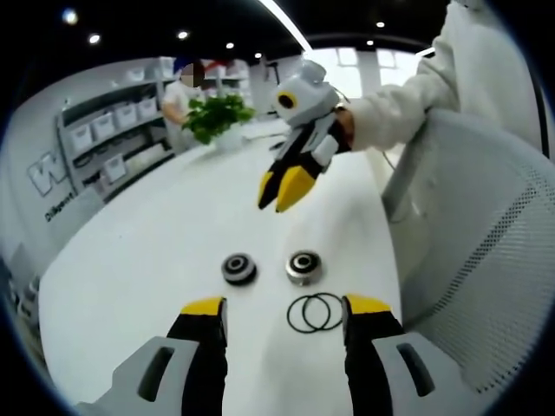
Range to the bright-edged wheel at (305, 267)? It's roughly 19.3 cm from the lens.
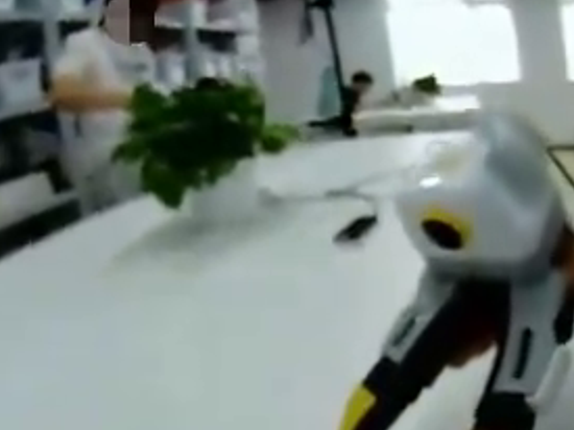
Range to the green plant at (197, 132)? It's roughly 77.4 cm from the lens.
